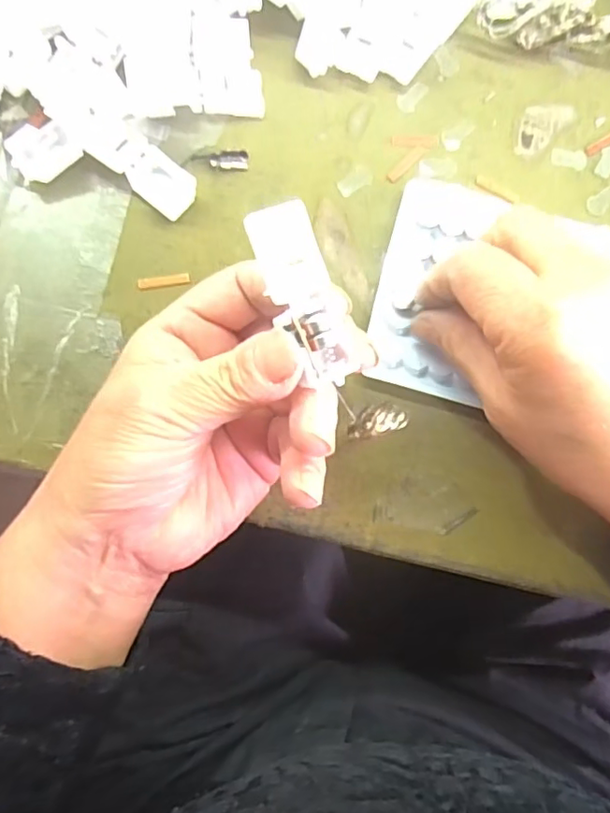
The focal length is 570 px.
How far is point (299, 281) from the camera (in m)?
0.17
